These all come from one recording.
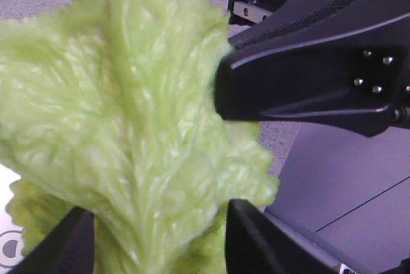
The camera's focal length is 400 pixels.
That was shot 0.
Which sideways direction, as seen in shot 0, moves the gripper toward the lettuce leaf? left
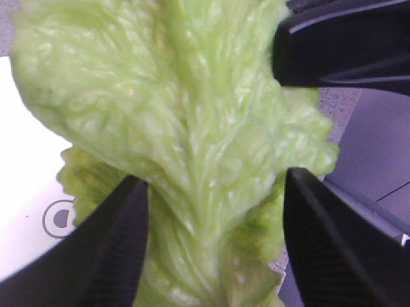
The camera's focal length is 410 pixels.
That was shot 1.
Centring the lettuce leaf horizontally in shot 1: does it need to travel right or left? right
